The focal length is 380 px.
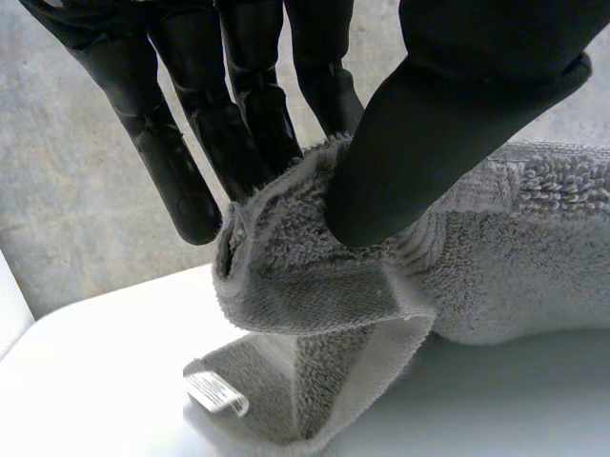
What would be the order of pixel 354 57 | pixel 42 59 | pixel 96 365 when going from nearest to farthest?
pixel 96 365
pixel 42 59
pixel 354 57

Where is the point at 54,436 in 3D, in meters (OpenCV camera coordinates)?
(-0.225, 0.184, 0.332)

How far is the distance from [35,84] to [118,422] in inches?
18.02

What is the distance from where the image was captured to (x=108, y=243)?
58.0 centimetres

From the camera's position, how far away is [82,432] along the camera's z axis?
33.2 cm

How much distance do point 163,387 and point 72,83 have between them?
0.432 metres

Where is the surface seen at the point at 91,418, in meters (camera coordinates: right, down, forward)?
(-0.200, 0.175, 0.346)

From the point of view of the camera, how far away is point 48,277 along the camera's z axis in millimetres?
567

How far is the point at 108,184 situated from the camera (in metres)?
0.561

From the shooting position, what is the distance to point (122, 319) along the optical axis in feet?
1.663

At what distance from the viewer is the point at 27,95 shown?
0.507 metres

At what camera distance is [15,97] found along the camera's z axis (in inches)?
19.84

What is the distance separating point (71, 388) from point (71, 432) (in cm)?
6.6

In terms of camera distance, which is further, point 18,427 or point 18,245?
point 18,245

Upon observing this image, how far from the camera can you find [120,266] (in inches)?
23.36

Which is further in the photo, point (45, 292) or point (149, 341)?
point (45, 292)

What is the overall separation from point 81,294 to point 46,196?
0.159 metres
